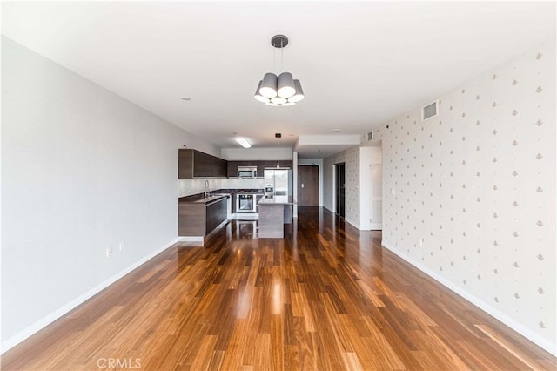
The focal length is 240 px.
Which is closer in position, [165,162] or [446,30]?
[446,30]

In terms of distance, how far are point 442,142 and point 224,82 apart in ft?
9.75

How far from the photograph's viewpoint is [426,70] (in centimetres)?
253

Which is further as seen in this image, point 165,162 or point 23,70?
point 165,162

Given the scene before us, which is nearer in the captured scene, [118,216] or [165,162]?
[118,216]

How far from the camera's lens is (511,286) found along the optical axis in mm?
2260

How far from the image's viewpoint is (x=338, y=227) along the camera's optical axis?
664cm

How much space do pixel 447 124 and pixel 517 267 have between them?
1811 millimetres

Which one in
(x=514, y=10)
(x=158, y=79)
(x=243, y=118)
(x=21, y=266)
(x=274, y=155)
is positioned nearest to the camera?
(x=514, y=10)

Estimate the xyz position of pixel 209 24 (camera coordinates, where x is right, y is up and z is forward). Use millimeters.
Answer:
(-519, 1204, 1772)

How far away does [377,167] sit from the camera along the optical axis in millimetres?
6184

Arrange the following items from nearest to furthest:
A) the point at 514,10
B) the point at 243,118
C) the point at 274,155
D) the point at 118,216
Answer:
the point at 514,10 → the point at 118,216 → the point at 243,118 → the point at 274,155

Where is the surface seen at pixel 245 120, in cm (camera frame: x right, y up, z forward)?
(-64, 127, 463)

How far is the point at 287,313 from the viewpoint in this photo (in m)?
2.42

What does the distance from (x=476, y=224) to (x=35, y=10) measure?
437 cm

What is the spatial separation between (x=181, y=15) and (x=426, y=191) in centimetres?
369

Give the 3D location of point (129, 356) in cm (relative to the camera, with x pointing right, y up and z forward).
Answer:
(-116, -133, 184)

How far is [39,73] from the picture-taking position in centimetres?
219

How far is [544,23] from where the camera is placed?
1.77m

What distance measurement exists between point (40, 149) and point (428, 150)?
463 cm

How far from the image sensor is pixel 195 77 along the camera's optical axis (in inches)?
106

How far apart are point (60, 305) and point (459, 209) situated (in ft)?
14.9

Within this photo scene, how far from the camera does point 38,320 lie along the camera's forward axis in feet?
7.07
